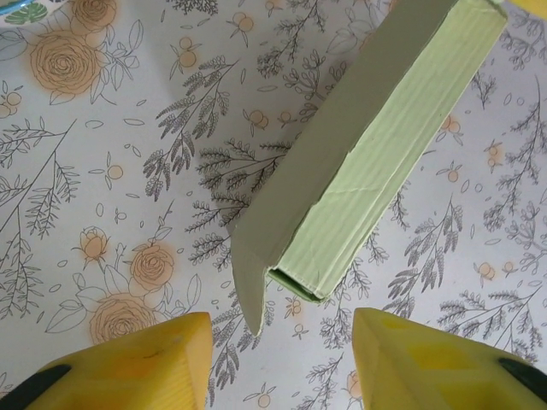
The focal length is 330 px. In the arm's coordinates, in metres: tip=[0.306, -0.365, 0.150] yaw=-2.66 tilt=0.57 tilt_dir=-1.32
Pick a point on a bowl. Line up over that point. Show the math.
Bowl: at (32, 13)
Going straight down, the gripper lands at: (253, 277)
Error right in the image ~ -0.119 m
Error up in the image ~ 0.147 m
Image right, in the arm's axes = (cos(yaw), sin(yaw)) = (cos(-2.66), sin(-2.66)) = (-0.886, -0.463)
Image up, in the arm's axes = (-sin(yaw), cos(yaw)) = (0.463, -0.886)
Move = error right * image right + error up * image up = -0.119 * (-0.886, -0.463) + 0.147 * (0.463, -0.886) = (0.173, -0.075) m
New position = tip + move = (0.306, -0.365) + (0.173, -0.075) = (0.479, -0.440) m
Length of the move = sqrt(0.173**2 + (-0.075)**2) = 0.189 m
Lined up already (within 0.02 m)? 0.189 >= 0.02, so no
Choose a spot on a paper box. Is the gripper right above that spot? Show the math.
Paper box: at (371, 161)
Going straight down, the gripper lands at: (253, 277)
Error right in the image ~ 0.037 m
Error up in the image ~ 0.053 m
Image right, in the arm's axes = (cos(yaw), sin(yaw)) = (cos(-2.66), sin(-2.66)) = (-0.886, -0.463)
Image up, in the arm's axes = (-sin(yaw), cos(yaw)) = (0.463, -0.886)
Move = error right * image right + error up * image up = 0.037 * (-0.886, -0.463) + 0.053 * (0.463, -0.886) = (-0.008, -0.064) m
New position = tip + move = (0.306, -0.365) + (-0.008, -0.064) = (0.298, -0.429) m
Length of the move = sqrt((-0.008)**2 + (-0.064)**2) = 0.064 m
Lined up (within 0.02 m)? 0.064 >= 0.02, so no
